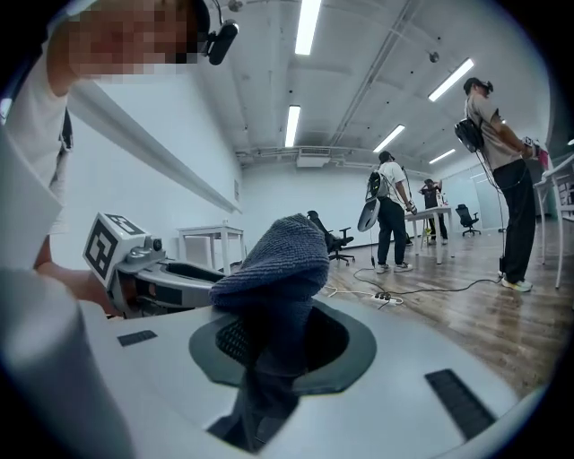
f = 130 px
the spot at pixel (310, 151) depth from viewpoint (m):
3.27
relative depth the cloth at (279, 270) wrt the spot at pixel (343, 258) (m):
-2.23
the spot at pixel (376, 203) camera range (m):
1.47
